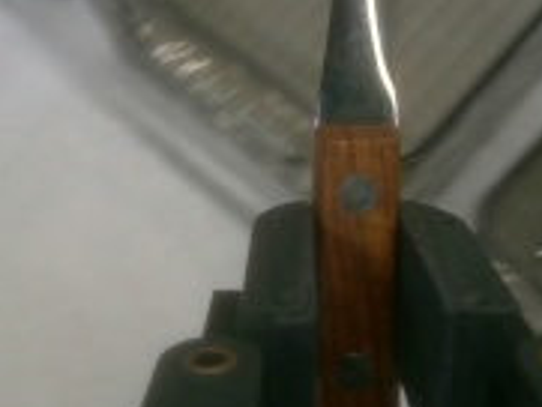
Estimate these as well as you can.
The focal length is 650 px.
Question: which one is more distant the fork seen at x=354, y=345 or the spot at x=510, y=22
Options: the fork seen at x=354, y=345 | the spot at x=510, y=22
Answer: the spot at x=510, y=22

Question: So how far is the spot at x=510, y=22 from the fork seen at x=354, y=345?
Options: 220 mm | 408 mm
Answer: 220 mm

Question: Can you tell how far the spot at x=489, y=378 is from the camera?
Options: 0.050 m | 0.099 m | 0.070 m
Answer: 0.070 m

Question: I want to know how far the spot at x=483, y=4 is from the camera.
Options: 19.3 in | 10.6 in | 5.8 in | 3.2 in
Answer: 10.6 in

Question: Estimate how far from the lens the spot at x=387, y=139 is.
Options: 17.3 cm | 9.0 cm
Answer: 9.0 cm

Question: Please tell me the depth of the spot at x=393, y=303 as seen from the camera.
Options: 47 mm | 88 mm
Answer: 88 mm

